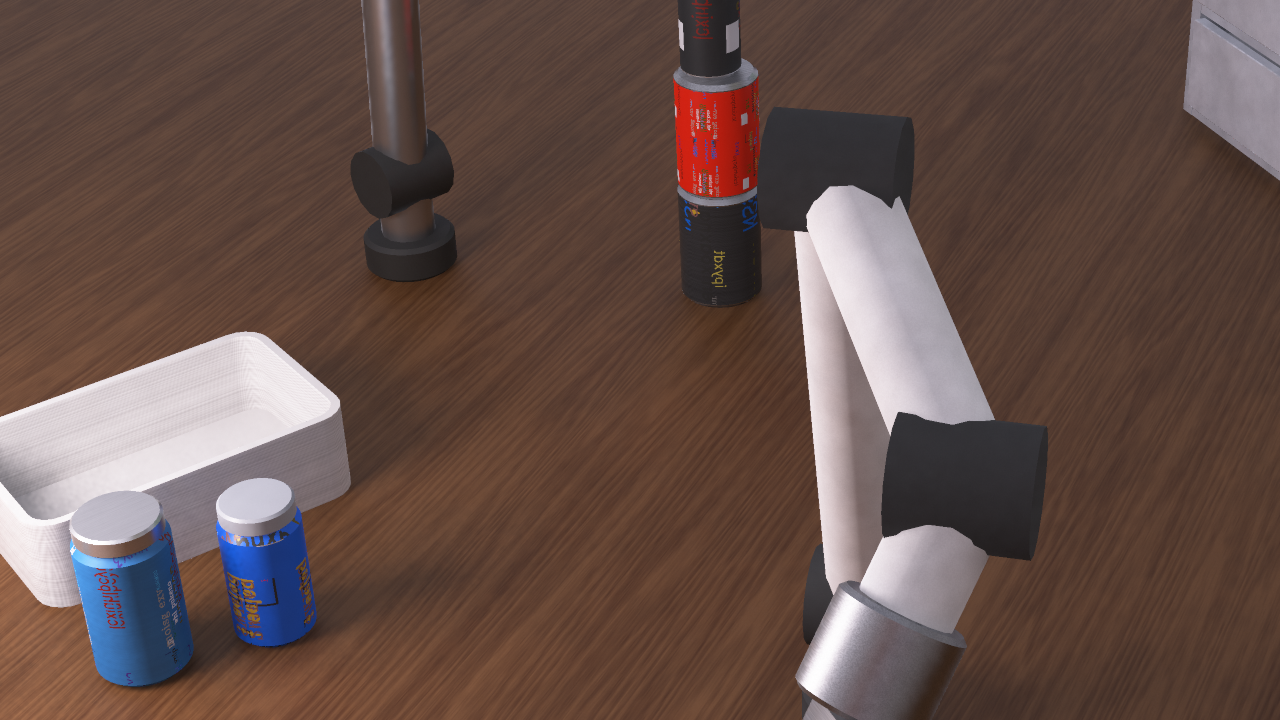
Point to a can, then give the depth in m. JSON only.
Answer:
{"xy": [720, 249], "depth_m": 1.969}

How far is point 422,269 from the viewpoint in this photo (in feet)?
6.775

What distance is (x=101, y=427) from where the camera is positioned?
1.809 metres

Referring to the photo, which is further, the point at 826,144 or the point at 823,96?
the point at 823,96

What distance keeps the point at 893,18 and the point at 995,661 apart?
3.865 ft

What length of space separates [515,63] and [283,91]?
0.863 ft

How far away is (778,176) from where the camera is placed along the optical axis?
3.821ft

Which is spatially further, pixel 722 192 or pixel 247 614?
pixel 722 192

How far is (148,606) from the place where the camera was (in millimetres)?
1540

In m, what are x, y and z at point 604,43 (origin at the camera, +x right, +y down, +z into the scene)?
(-0.041, -0.365, 2.541)

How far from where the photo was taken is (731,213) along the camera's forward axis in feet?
6.403

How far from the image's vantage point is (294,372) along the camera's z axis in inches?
70.91

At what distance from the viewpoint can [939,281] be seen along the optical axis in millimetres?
2027

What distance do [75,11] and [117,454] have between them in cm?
104.4

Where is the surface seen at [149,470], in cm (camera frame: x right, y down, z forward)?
(-40.4, 9.1, 181.3)

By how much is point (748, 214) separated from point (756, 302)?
3.60 inches

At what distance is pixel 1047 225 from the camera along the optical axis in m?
2.111

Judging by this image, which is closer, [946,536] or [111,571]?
[946,536]
